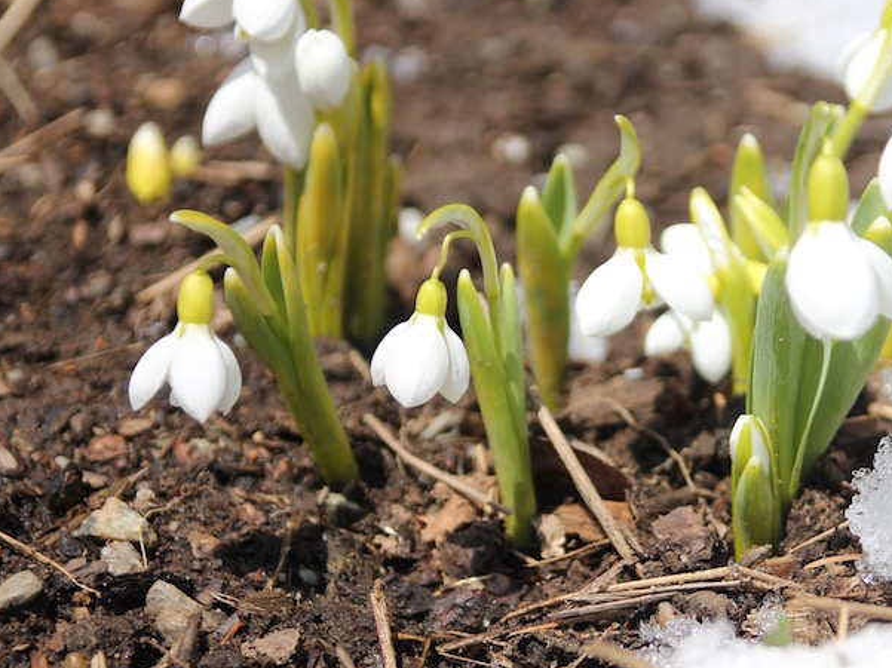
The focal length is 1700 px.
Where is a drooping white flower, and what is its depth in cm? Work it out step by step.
Position in the image: (839, 263)
Edges: (817, 156), (854, 339)
Span in the image = √((854 - 817)² + (339 - 156)²) = 187 px
Real span ≈ 2.8 cm
Depth = focal length × real span / span in the image = 1700 × 2.8 / 187 = 25.5 cm
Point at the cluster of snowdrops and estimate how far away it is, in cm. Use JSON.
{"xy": [699, 270], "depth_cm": 30.3}
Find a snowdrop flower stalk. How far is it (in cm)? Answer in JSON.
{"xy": [307, 115], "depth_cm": 31.6}
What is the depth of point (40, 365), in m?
0.351
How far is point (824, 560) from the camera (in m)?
0.305
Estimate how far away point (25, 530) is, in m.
0.309
